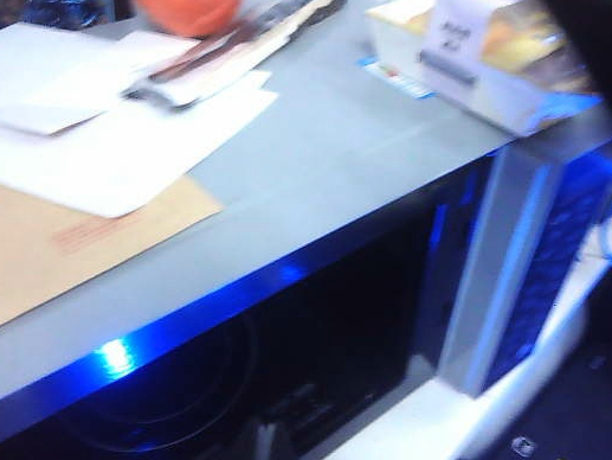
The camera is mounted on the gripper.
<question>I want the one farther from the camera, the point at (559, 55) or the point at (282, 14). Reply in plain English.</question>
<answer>The point at (282, 14) is the more distant one.</answer>
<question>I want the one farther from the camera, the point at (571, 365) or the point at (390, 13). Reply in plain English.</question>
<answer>The point at (571, 365) is the more distant one.</answer>
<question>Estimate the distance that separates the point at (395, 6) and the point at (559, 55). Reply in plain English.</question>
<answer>Looks like 10.3 centimeters.</answer>
